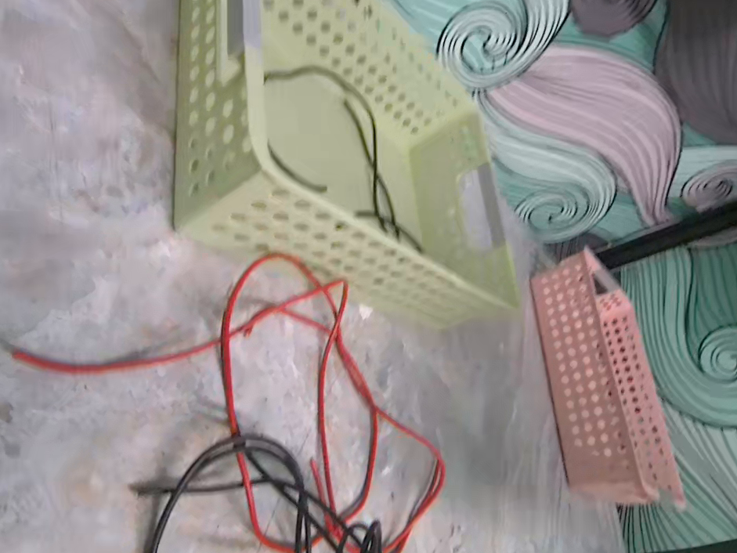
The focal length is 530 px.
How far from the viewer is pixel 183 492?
23.7cm

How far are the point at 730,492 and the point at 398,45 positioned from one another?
70.8 centimetres

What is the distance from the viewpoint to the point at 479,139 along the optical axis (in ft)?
1.624

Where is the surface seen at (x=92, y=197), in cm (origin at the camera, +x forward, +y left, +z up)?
(25.0, 13.2, 3.5)

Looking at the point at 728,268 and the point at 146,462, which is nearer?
the point at 146,462

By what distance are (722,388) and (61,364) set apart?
85.5 centimetres

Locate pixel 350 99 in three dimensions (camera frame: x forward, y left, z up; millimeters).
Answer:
(473, 17, 147)

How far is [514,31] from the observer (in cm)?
61.7

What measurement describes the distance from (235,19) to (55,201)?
0.115 metres

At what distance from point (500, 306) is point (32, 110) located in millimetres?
313

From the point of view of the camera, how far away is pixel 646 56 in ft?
2.119

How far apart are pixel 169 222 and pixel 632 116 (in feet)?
2.166

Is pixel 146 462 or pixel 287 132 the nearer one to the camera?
pixel 146 462

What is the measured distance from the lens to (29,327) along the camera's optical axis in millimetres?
211

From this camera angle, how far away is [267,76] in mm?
387

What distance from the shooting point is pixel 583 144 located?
760 mm

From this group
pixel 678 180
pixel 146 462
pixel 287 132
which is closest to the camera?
pixel 146 462

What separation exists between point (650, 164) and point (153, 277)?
76.2cm

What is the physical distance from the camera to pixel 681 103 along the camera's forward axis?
704 mm

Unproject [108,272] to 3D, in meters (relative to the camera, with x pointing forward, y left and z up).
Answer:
(0.245, 0.122, 0.001)

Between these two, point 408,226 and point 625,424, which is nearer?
point 408,226

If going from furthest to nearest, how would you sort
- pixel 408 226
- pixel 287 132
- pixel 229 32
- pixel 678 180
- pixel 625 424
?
pixel 678 180 > pixel 625 424 > pixel 408 226 > pixel 287 132 > pixel 229 32

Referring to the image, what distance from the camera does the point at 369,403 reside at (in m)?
0.367
